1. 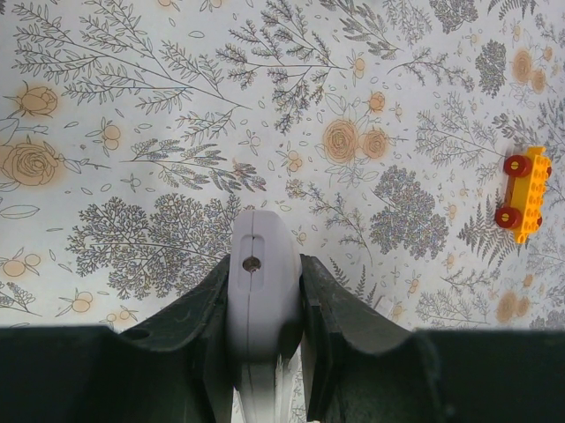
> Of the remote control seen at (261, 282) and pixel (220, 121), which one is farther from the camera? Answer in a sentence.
That would be pixel (220, 121).
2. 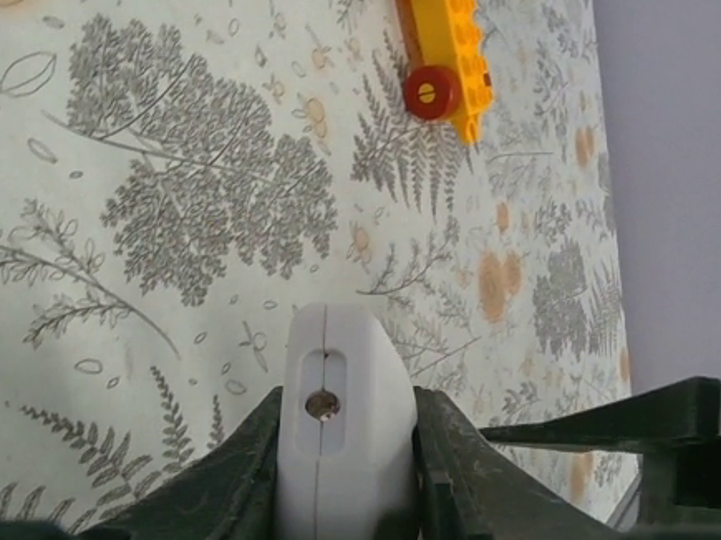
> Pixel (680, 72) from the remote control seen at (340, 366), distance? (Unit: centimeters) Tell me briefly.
Somewhere around 76.2 cm.
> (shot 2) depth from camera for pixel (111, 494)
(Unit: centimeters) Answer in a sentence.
It's roughly 19.8 cm from the lens.
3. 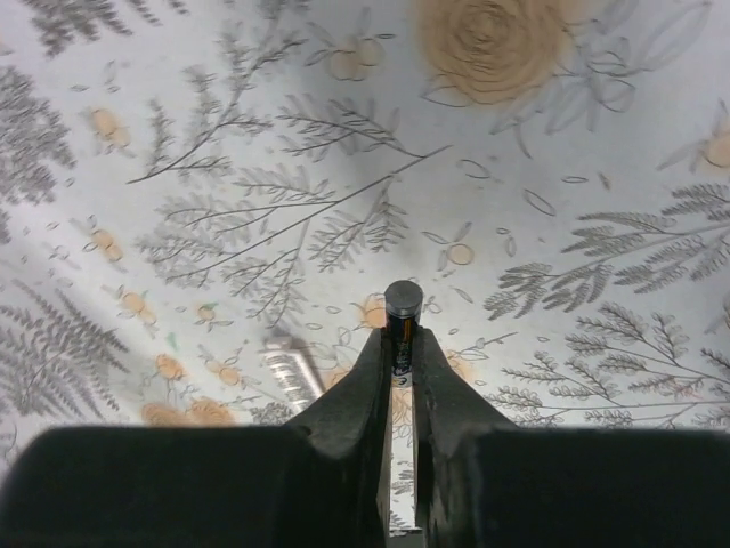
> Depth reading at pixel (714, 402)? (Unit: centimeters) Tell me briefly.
Close to 18.0 cm.
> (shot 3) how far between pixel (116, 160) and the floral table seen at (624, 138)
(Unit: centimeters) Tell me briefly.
Around 19.3 cm, point to point.
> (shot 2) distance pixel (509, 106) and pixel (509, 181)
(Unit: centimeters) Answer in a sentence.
They're about 5.8 cm apart.
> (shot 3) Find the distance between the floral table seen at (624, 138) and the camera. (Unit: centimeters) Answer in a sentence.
The floral table seen at (624, 138) sits about 14.3 cm away.
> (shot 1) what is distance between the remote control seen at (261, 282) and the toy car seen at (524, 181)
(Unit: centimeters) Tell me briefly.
About 47.1 cm apart.
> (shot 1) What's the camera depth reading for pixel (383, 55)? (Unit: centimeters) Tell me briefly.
About 35.5 cm.
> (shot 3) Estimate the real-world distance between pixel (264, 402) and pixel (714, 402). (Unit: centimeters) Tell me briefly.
Around 21.3 cm, point to point.
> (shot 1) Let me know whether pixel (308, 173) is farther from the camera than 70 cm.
no
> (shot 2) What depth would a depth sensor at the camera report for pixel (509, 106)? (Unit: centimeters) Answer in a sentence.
I'd estimate 51.4 cm.
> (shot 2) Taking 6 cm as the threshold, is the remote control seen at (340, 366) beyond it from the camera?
yes
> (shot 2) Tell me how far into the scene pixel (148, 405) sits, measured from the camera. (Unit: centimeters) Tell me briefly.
Roughly 21.2 cm from the viewpoint.
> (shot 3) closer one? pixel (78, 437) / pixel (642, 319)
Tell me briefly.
Should be pixel (78, 437).
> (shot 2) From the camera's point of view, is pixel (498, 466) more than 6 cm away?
yes
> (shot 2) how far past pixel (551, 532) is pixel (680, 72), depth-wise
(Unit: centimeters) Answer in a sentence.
Pixel (680, 72) is 67.8 cm farther back.
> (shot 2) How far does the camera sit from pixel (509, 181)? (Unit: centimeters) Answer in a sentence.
Its depth is about 49.6 cm.
